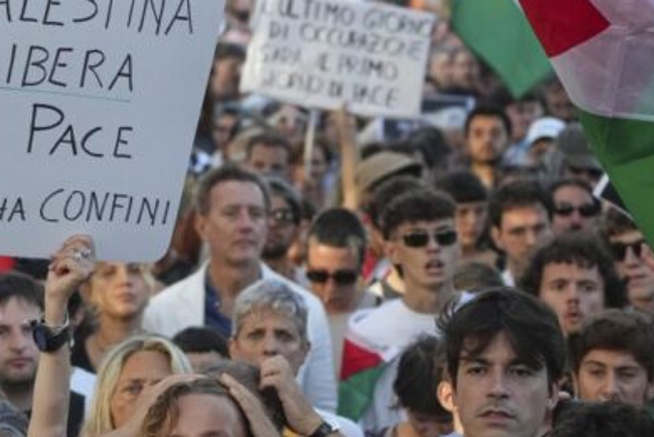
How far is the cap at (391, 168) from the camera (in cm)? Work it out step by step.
Edge pixels: (353, 184), (421, 159)
True size ≈ 24.6 cm
Size in pixels = √((421 - 353)² + (184 - 159)²) = 72 px
Focal length ≈ 5280 px
Distance = focal length · true size / size in pixels = 5280 · 24.6 / 72 = 1804.0 cm
